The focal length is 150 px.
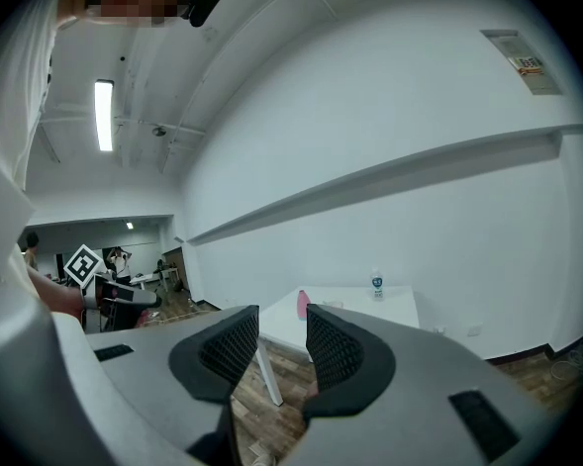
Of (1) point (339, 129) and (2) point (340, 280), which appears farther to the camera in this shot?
(2) point (340, 280)

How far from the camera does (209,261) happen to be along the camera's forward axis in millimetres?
2526

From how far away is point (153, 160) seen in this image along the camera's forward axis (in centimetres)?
242.0

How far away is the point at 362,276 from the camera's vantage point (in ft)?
3.15

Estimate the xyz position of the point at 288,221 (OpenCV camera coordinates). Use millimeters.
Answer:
(-26, -105, 1328)

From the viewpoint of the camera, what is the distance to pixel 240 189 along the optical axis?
147.7cm

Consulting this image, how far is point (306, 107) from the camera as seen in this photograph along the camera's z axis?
36.99 inches

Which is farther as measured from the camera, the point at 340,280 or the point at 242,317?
the point at 340,280

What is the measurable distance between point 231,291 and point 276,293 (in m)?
1.01

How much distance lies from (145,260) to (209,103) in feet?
18.06

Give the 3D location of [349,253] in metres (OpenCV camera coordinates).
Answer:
(0.405, 0.143, 1.008)

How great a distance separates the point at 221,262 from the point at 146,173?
274.2 cm

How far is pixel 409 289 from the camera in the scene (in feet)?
2.41

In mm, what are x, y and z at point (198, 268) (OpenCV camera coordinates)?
(-2086, 808, 2994)

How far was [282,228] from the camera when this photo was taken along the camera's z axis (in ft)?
4.51

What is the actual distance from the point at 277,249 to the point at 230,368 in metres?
1.37

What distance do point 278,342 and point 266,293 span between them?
3.463ft

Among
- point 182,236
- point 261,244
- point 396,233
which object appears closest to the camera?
point 396,233

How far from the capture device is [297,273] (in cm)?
130.0

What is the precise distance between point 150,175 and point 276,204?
132.65 inches

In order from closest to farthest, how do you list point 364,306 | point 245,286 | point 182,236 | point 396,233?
point 364,306
point 396,233
point 245,286
point 182,236

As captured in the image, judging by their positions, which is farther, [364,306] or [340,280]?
[340,280]

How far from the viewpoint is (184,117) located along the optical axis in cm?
153.5
